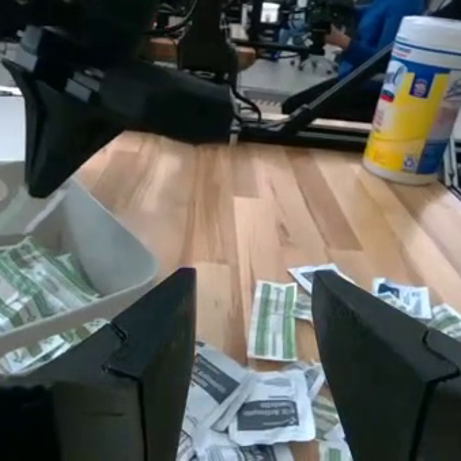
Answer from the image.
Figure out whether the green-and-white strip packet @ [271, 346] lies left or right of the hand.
right

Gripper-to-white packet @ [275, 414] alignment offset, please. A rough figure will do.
right by 22 millimetres / down by 148 millimetres

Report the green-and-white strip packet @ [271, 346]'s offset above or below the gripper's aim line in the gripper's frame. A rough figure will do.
down by 141 millimetres

